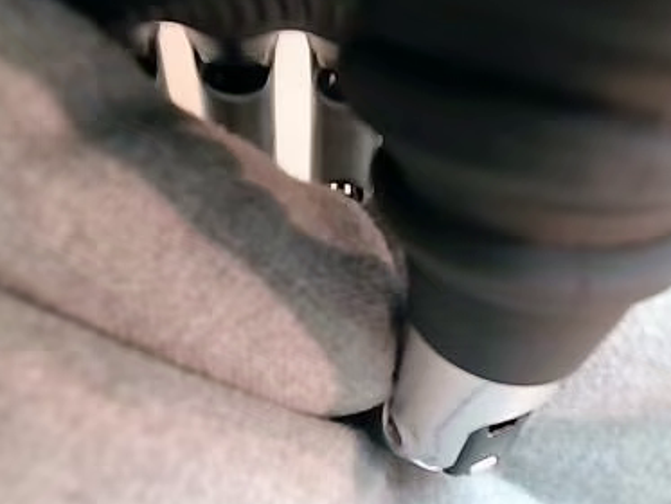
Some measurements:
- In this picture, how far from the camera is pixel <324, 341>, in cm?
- Measured from the camera, pixel <324, 341> is 7.8 centimeters away.
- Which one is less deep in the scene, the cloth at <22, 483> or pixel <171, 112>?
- Out of the cloth at <22, 483> and pixel <171, 112>, closest to the camera is the cloth at <22, 483>.
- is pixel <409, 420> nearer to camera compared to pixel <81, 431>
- No
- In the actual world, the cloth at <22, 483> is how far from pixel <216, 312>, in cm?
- Going straight from the cloth at <22, 483> to pixel <216, 312> covers 3.1 centimeters.
